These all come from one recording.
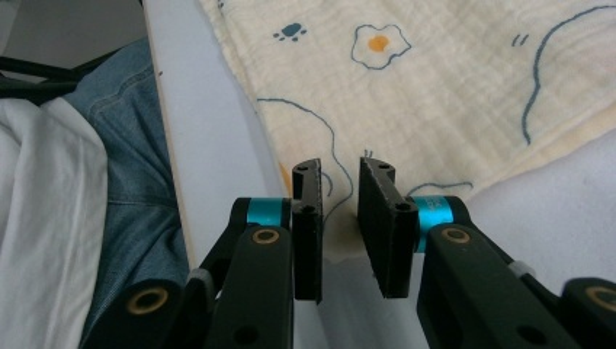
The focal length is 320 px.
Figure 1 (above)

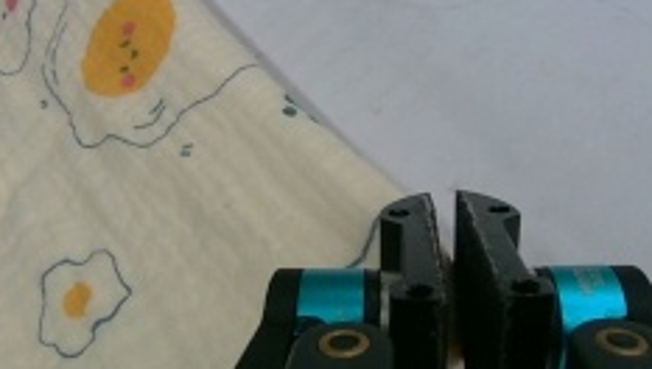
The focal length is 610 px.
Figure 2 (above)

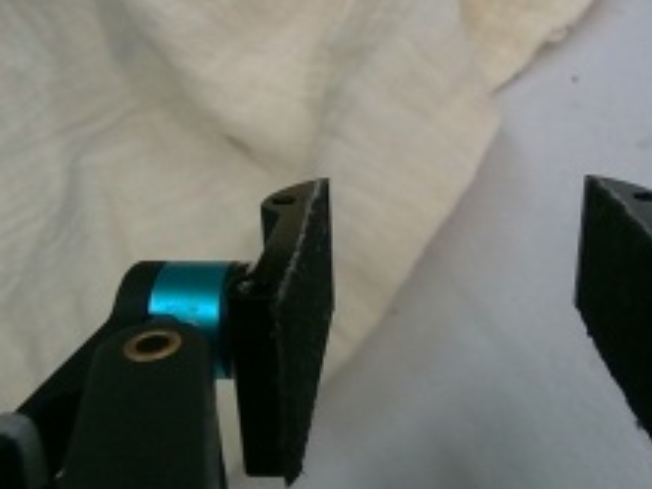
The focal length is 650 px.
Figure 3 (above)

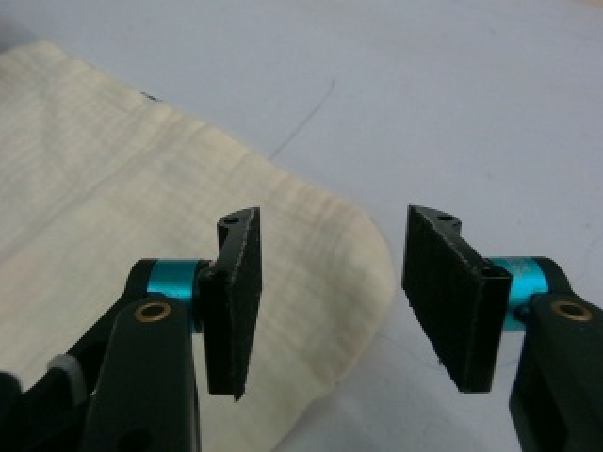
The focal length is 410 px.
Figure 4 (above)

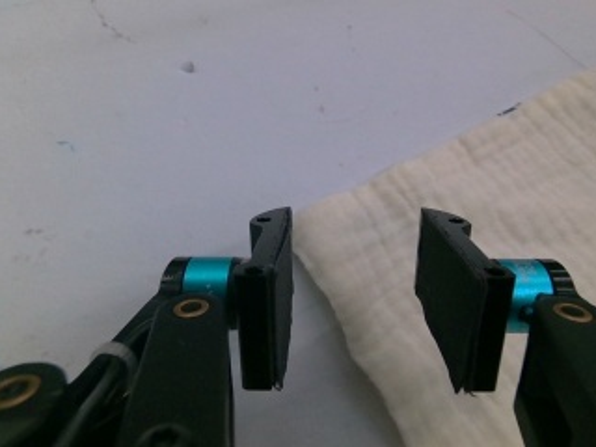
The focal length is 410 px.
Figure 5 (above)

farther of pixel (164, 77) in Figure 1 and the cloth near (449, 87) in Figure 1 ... Pixel (164, 77) in Figure 1.
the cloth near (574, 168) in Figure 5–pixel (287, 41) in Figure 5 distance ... 14.3 cm.
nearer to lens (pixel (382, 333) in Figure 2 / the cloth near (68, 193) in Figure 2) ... Pixel (382, 333) in Figure 2.
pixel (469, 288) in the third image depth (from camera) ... 14.9 cm.
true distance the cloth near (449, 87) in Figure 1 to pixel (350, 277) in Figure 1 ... 8.8 cm.
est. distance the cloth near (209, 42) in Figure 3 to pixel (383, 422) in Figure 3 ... 11.8 cm.
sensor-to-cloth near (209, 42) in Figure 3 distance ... 18.8 cm.
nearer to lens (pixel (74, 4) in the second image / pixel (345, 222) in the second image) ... Pixel (345, 222) in the second image.
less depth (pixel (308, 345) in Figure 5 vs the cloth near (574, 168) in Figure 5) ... Pixel (308, 345) in Figure 5.
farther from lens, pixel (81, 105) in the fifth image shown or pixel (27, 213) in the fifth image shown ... Pixel (81, 105) in the fifth image shown.
